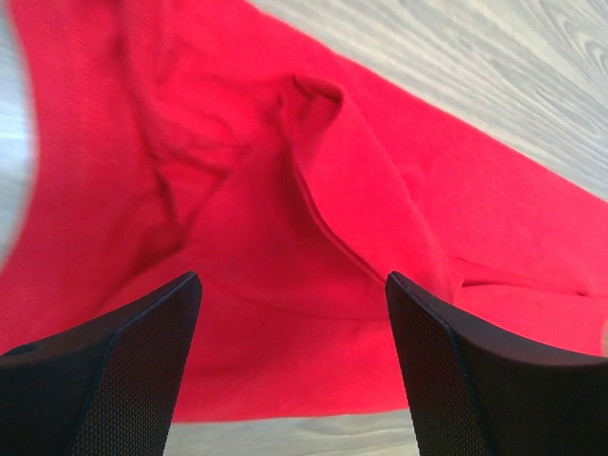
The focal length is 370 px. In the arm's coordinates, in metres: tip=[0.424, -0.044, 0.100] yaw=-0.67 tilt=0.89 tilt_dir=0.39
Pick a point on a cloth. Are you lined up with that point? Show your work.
Cloth: at (212, 144)
Going straight down, the gripper lands at: (225, 250)
Offset right in the image ~ -0.006 m
Offset up in the image ~ 0.059 m
Image right, in the arm's axes = (cos(yaw), sin(yaw)) = (cos(-0.67), sin(-0.67)) = (0.784, -0.621)
Image up, in the arm's axes = (-sin(yaw), cos(yaw)) = (0.621, 0.784)
Move = offset right * image right + offset up * image up = -0.006 * (0.784, -0.621) + 0.059 * (0.621, 0.784) = (0.032, 0.050) m
Goal = tip + move = (0.424, -0.044) + (0.032, 0.050) = (0.456, 0.006) m
Distance to move = sqrt(0.032**2 + 0.050**2) = 0.059 m
Lined up (within 0.02 m)? 0.059 >= 0.02, so no
